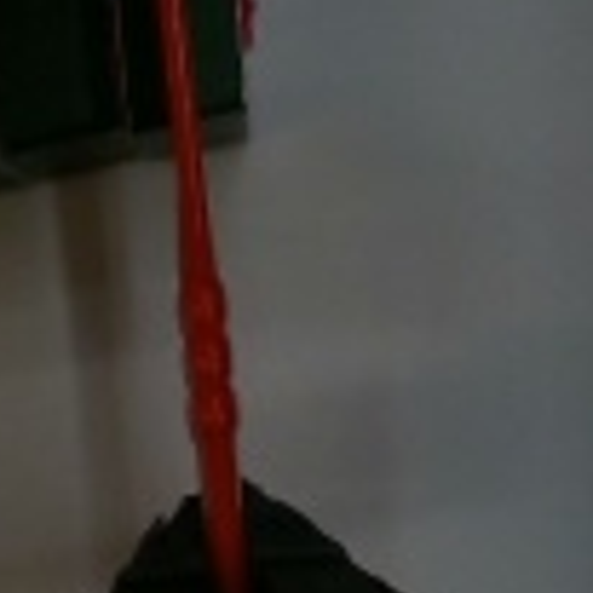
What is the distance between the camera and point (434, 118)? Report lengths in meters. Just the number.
0.196
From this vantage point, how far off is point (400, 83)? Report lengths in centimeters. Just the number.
19.6
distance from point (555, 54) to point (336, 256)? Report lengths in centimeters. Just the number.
5.4
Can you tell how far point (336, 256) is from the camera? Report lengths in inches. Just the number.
7.7
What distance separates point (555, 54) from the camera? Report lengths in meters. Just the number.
0.197
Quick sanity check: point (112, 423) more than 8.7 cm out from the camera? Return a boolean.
True
